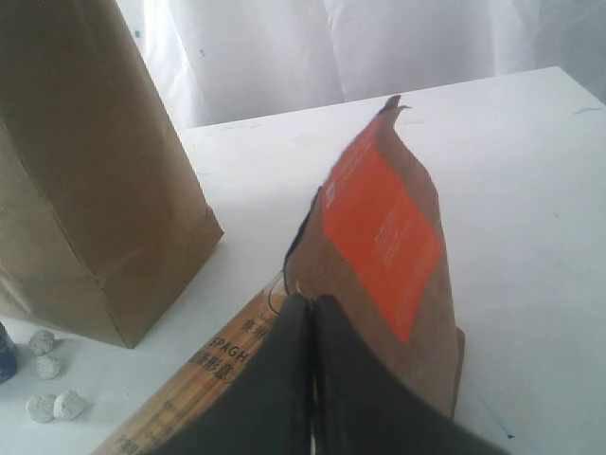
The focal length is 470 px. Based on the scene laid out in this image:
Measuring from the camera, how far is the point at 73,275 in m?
0.35

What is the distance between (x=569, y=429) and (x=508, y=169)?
286 mm

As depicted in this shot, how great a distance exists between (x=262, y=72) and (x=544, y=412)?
2.172ft

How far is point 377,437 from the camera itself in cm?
6.0

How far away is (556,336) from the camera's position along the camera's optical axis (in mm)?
305

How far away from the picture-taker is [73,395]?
33.6 centimetres

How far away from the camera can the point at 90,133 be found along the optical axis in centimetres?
31.3

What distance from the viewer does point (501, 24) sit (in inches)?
27.88

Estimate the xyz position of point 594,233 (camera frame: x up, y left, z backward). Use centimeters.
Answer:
(-2.2, -23.5, -37.8)

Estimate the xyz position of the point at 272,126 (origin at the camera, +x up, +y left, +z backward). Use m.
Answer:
(0.121, 0.045, -0.711)

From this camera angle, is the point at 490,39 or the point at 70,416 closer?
the point at 70,416

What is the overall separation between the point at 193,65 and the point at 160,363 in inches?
22.83

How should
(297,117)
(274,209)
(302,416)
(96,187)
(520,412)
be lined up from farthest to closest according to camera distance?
(297,117) → (274,209) → (96,187) → (520,412) → (302,416)

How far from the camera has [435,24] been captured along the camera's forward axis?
722mm

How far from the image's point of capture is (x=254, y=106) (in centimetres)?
82.5

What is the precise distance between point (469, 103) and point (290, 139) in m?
0.25

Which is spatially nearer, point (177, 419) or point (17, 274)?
point (177, 419)

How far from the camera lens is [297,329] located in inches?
3.69

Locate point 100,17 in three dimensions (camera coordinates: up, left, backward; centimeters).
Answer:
(11.8, 12.6, -29.6)

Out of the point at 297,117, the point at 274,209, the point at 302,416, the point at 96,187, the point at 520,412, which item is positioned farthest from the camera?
the point at 297,117

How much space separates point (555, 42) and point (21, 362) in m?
0.79

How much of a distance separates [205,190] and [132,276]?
0.706 feet

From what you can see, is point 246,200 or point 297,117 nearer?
point 246,200
